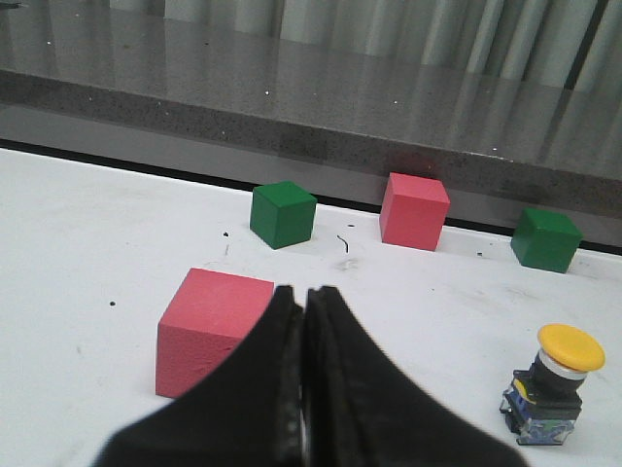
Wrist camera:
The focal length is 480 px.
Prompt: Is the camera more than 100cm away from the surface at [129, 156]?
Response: no

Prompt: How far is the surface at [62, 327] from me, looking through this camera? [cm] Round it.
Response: 34cm

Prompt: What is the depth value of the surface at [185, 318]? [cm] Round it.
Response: 28cm

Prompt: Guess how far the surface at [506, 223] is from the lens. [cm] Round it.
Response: 58cm

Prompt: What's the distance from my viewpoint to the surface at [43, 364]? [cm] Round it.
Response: 31cm

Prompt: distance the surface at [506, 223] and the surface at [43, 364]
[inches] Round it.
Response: 20in

